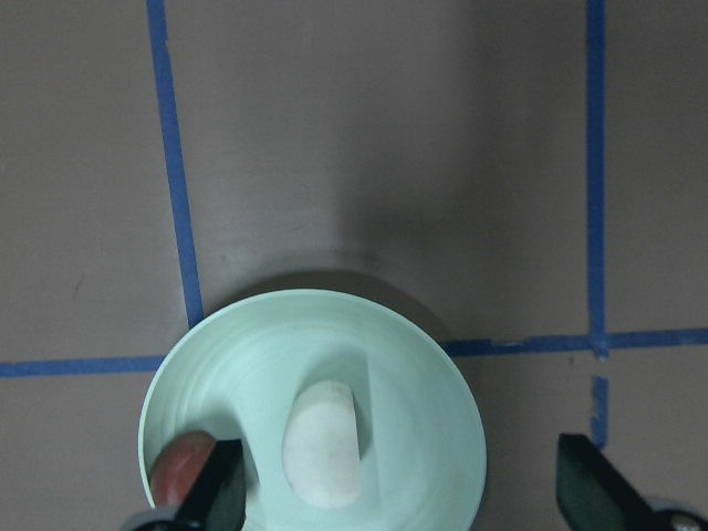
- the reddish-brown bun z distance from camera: 255 millimetres.
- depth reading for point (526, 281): 259 millimetres.
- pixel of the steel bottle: Not in view.
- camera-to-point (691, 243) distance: 253 millimetres.
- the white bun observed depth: 269 millimetres.
